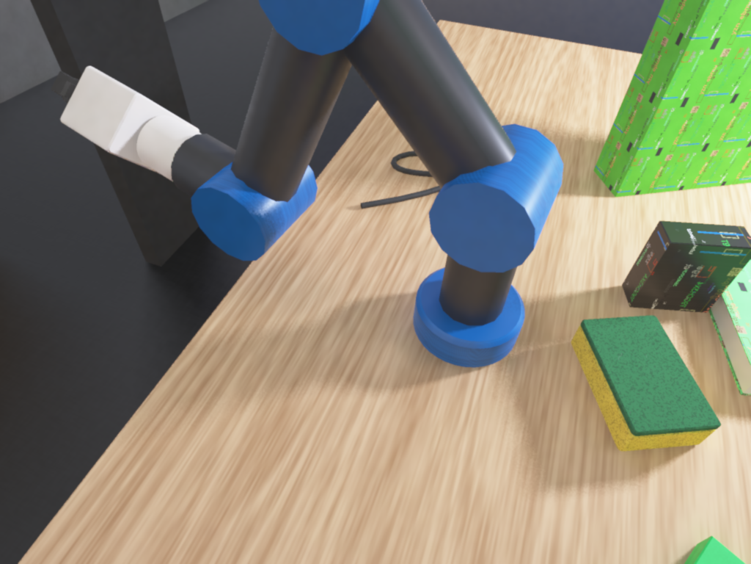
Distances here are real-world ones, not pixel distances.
From point (446, 377) to point (452, 526) it is 11cm.
From where the picture was taken, the box at (686, 266) is about 42cm away.
The distance separating the sponge at (642, 384) and the box at (686, 266) is roughly 12cm.
